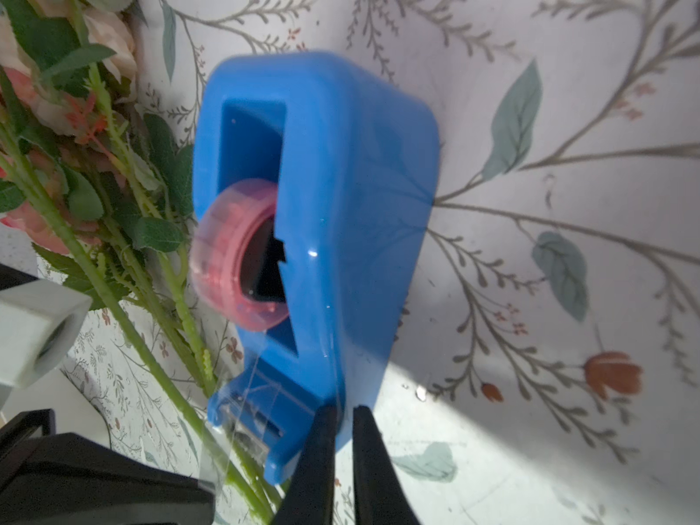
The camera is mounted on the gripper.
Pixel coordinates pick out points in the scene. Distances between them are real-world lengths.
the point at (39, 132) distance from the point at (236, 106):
7 inches
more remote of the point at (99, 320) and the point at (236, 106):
the point at (99, 320)
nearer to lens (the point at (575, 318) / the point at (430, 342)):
the point at (575, 318)
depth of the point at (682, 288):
3 inches
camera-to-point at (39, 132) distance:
6 inches
